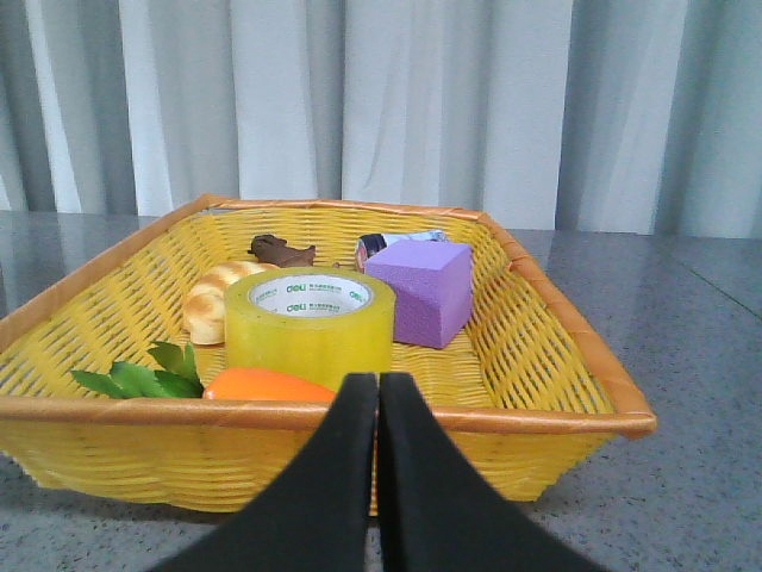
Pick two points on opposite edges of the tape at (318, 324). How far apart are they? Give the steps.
Real span ≈ 9.9 cm
Opposite edges: (226, 322), (392, 333)
Span in the image = sqrt((392 - 226)^2 + (333 - 322)^2) = 166 px
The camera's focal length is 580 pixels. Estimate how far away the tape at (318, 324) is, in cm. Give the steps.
Distance from the camera = focal length * real span / span in the image = 580 * 9.9 / 166 = 34.6 cm
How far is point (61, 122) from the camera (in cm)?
69.7
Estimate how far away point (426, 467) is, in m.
0.079
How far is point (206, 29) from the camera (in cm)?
67.9
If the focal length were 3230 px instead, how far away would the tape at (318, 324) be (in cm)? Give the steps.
Distance from the camera = focal length * real span / span in the image = 3230 * 9.9 / 166 = 192.6 cm
